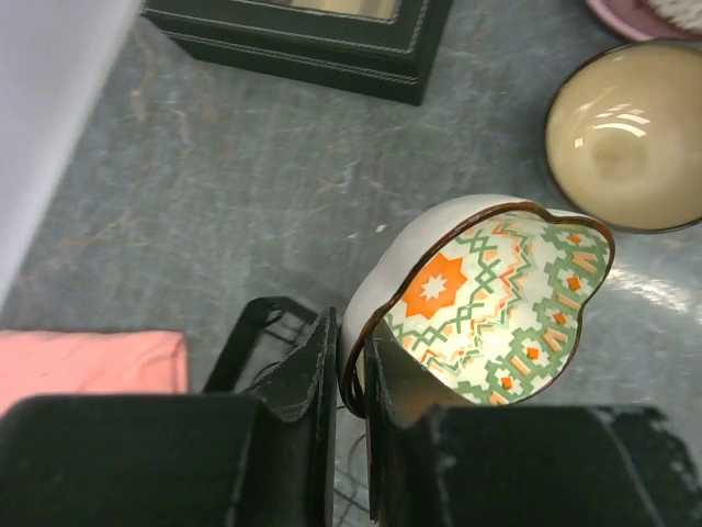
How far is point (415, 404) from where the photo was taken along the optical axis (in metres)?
0.072

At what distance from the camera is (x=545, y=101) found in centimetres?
35.8

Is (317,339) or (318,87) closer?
(317,339)

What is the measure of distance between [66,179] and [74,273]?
10.6 cm

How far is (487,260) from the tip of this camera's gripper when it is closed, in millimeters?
59

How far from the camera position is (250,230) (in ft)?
1.359

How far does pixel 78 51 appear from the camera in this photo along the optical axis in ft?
1.497

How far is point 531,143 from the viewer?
35.9 cm

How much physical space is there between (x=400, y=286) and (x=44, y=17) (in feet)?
1.647

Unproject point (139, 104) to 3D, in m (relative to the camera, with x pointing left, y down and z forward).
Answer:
(0.231, -0.170, 0.452)

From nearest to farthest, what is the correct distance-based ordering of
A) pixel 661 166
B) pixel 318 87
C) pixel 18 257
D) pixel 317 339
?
1. pixel 317 339
2. pixel 661 166
3. pixel 318 87
4. pixel 18 257

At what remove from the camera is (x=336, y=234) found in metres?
0.394

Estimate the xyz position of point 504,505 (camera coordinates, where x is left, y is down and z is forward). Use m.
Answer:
(-0.010, 0.016, 0.029)

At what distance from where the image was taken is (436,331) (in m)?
0.176

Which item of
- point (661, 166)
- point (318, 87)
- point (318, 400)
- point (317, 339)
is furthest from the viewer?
point (318, 87)

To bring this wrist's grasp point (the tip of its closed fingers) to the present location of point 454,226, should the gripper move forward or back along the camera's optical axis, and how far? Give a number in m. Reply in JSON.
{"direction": "back", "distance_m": 0.032}

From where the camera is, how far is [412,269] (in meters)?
0.116

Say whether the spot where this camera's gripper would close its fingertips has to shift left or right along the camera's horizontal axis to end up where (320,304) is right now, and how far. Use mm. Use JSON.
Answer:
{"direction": "left", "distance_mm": 31}

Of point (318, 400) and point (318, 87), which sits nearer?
point (318, 400)

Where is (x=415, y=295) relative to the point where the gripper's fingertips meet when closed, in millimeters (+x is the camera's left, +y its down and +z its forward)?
(-24, -7, 14)

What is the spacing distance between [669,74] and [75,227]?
557 millimetres

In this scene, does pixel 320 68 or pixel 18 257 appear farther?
pixel 18 257

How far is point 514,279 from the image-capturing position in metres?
0.171

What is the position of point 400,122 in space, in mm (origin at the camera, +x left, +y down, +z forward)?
(-39, -128, 386)

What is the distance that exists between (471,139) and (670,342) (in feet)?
0.736

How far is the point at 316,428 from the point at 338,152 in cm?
34.9

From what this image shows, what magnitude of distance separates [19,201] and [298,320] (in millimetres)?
349
